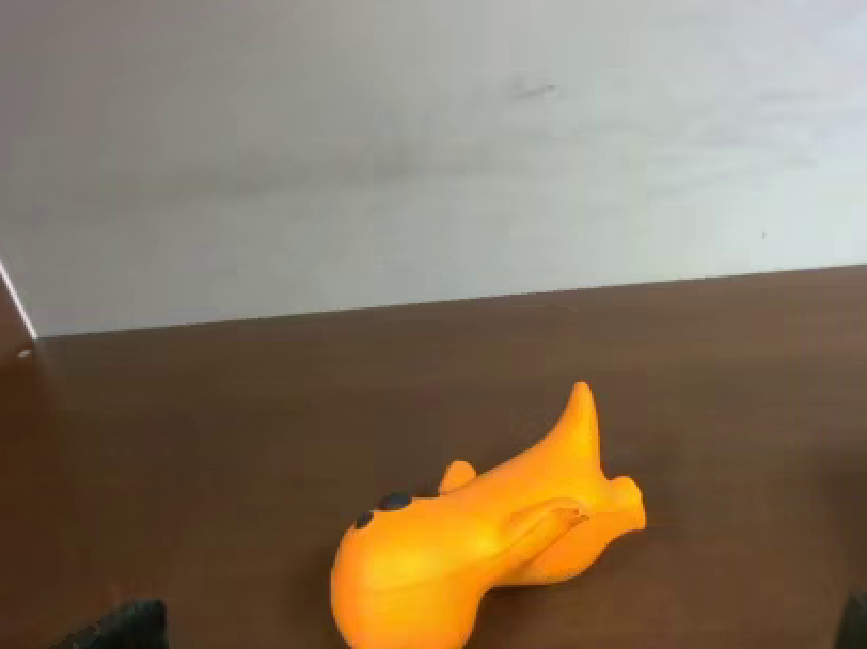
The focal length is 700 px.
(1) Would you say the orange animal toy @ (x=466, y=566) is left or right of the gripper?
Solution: left
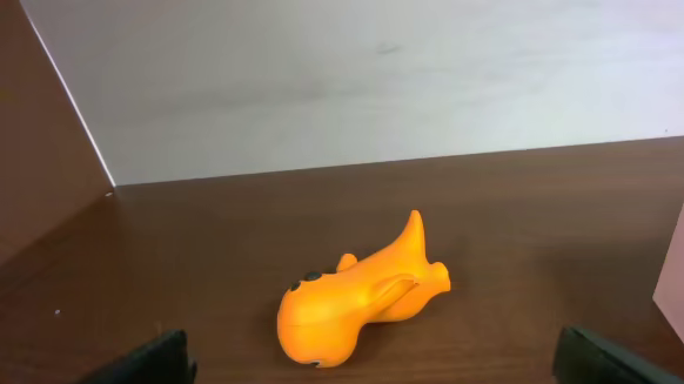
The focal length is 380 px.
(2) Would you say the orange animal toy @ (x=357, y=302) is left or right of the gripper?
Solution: left
